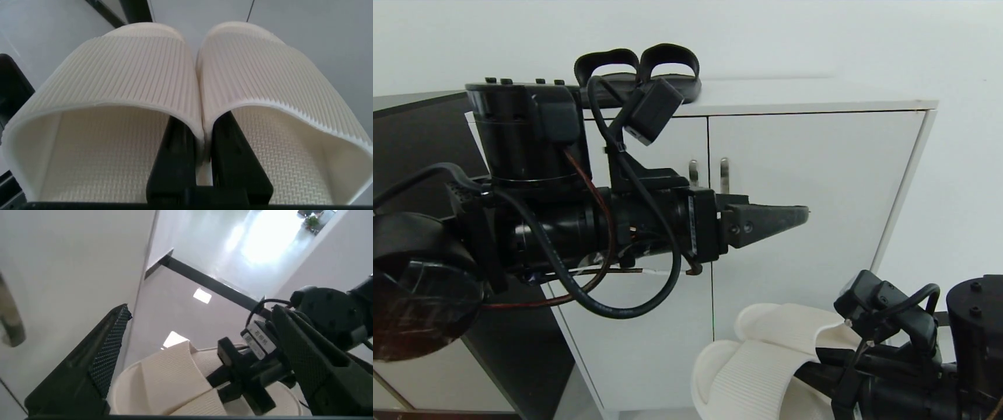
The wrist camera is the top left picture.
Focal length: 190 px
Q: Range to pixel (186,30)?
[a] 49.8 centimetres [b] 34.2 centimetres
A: [a]
